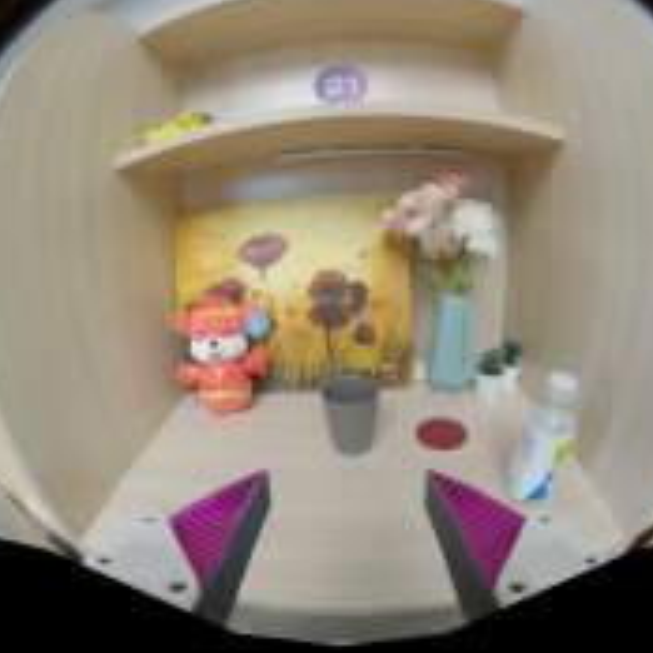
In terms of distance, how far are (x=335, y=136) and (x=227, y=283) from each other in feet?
1.197

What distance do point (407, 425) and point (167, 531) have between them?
51.3cm

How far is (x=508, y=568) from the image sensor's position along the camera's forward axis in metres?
0.061

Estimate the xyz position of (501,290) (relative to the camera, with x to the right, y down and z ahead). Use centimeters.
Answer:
(40.9, -9.0, 69.5)

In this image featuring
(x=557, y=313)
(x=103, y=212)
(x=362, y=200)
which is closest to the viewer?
(x=103, y=212)

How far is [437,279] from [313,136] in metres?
0.341

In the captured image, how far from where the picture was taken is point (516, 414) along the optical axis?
531 mm

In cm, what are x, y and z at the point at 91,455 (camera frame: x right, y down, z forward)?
(-36.1, 18.7, 37.1)

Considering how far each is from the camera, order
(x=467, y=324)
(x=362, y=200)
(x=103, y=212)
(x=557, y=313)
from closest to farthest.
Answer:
(x=103, y=212)
(x=557, y=313)
(x=467, y=324)
(x=362, y=200)

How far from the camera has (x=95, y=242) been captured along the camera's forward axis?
0.408 metres

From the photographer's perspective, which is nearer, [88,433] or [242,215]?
[88,433]

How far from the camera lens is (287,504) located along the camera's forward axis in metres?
0.395

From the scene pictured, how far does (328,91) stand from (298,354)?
0.584 m

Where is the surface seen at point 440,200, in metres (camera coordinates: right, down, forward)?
(0.178, -0.202, 0.473)

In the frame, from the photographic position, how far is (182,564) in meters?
0.069

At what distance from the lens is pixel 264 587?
0.879 feet

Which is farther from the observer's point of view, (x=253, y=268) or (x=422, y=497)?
(x=253, y=268)

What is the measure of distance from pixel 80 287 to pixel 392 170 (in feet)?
2.044

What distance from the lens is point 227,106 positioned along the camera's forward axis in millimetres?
608

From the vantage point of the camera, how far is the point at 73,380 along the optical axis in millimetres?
358

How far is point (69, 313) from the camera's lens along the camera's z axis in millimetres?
357

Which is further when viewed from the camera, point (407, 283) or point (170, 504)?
point (407, 283)

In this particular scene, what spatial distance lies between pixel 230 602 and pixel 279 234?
64.1cm
